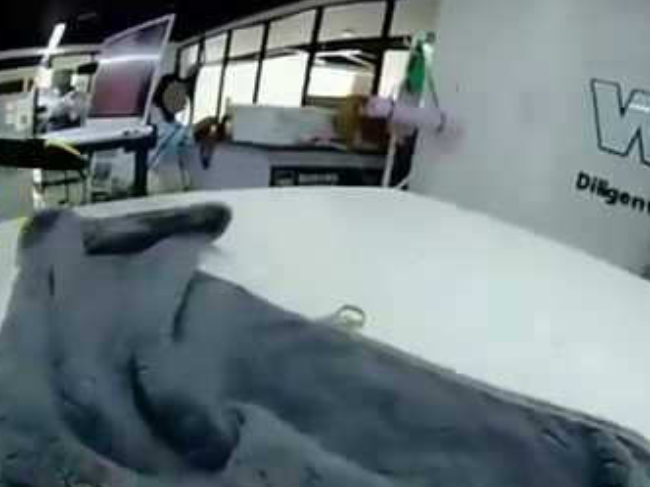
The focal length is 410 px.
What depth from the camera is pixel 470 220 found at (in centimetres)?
89.1

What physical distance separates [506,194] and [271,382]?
261.8 centimetres

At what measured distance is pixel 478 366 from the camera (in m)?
0.280

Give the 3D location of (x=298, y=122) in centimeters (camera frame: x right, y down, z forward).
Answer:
(-17.1, -77.4, 255.0)

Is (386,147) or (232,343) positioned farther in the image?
(386,147)

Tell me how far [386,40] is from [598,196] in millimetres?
2635

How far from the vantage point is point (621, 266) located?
2030mm

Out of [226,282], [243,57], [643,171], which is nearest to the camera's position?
[226,282]

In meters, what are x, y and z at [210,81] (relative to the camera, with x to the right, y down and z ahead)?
(-1.788, -2.619, 6.030)

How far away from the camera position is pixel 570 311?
1.388 feet

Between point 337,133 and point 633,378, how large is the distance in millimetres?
2747

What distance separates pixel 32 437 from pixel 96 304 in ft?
0.469

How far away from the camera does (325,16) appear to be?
4.360 meters

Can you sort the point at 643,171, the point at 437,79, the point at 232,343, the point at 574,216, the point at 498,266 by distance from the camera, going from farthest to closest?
the point at 437,79, the point at 574,216, the point at 643,171, the point at 498,266, the point at 232,343

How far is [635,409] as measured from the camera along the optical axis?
0.237m

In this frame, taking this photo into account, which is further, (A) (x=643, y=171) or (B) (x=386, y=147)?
(B) (x=386, y=147)

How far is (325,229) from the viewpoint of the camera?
617 mm

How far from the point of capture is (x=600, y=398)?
25.0 cm

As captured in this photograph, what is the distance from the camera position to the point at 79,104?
3646mm

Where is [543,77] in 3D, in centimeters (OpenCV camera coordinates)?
(134.3, -114.5, 226.0)

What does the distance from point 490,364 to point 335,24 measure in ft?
15.676

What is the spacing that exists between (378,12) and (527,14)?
6.474 ft
